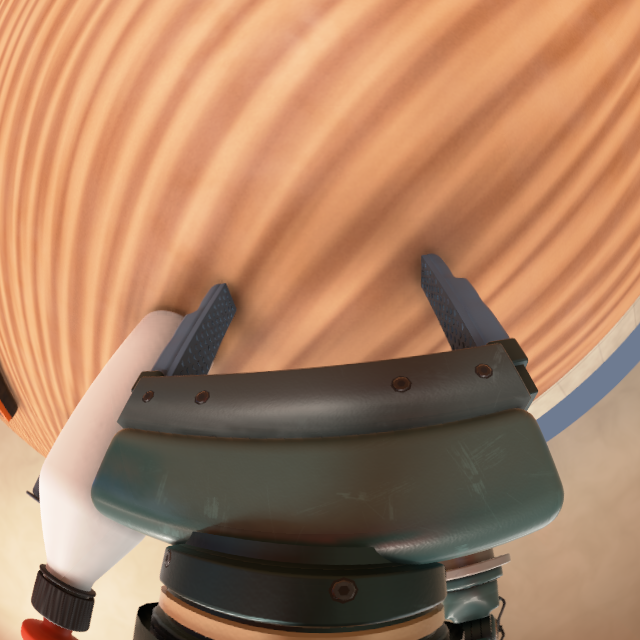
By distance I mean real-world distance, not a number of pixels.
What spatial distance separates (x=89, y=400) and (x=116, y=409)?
0.061ft

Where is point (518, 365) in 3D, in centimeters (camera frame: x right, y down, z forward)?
(6.2, 1.4, 6.9)

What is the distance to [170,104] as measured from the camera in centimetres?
9.4

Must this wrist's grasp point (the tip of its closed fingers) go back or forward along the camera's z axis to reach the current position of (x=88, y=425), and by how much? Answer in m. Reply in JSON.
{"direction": "back", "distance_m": 0.065}

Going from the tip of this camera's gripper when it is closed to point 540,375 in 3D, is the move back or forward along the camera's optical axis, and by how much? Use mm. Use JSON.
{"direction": "forward", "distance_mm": 42}

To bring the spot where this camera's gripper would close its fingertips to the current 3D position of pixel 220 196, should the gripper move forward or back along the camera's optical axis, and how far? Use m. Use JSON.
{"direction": "back", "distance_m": 0.026}

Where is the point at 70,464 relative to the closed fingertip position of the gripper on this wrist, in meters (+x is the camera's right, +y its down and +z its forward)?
(-0.107, 0.082, -0.082)

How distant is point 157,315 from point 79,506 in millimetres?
126

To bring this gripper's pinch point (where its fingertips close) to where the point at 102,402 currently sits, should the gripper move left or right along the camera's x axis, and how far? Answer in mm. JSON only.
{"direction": "left", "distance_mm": 107}

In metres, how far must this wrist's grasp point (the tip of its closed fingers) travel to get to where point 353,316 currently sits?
0.030

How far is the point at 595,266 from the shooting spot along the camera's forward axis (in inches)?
5.04

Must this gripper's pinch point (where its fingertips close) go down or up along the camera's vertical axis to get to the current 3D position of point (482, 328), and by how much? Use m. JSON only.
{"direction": "down", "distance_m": 0.024}

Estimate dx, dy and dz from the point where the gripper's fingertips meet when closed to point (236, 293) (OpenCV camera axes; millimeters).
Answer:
(-52, 5, 8)

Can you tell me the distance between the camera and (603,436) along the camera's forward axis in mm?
1289

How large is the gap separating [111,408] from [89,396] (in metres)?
0.019

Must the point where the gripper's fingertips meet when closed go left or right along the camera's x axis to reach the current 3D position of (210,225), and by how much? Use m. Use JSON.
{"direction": "left", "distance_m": 0.061}

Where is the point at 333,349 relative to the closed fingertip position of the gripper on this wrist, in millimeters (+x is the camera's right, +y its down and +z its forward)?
(8, 41, 30)

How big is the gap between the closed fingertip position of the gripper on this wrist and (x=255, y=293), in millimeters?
41

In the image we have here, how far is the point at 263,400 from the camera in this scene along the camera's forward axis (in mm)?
62

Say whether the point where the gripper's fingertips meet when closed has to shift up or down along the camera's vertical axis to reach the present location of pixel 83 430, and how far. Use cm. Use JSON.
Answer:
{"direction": "down", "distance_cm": 7.1}
